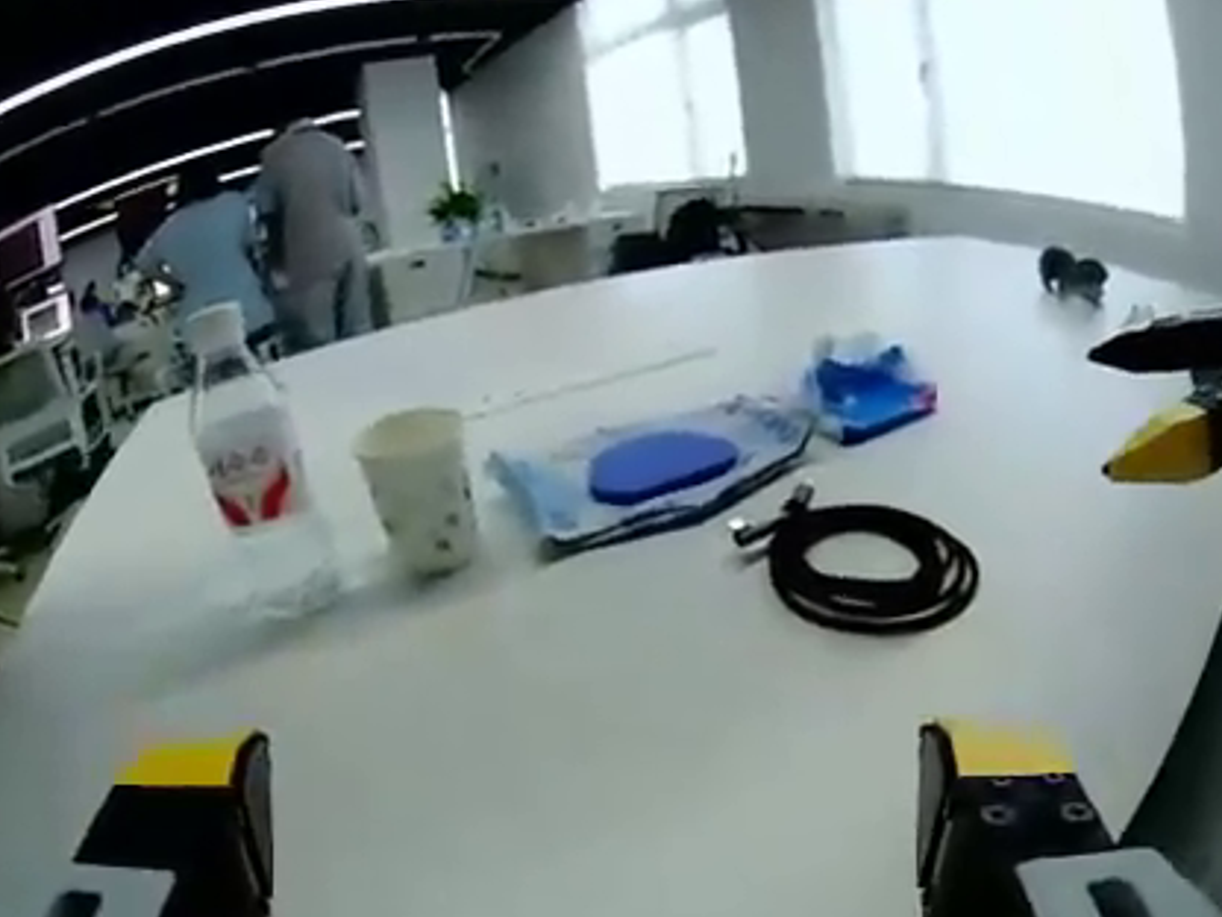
will need to grip the paper cup at (424, 489), how wide is it
(A) 3.2 centimeters (B) 5.5 centimeters (C) 9.5 centimeters
B
For the white table at (577, 750) and the flat blue-and-white pack at (650, 468), which is farther from the camera?
(A) the flat blue-and-white pack (B) the white table
A
What is the true length of the paper cup at (424, 489), not its size in pixels?
(A) 10.4 centimeters (B) 15.3 centimeters (C) 7.0 centimeters
A
Checking: how far is the paper cup at (424, 489) from my camera right now?
(A) 32.2 centimeters (B) 70.4 centimeters
A
In this picture, how far from the camera is the small blue packet at (868, 386)?
(A) 48.2 centimeters (B) 117.2 centimeters (C) 182.7 centimeters (D) 75.1 centimeters
A
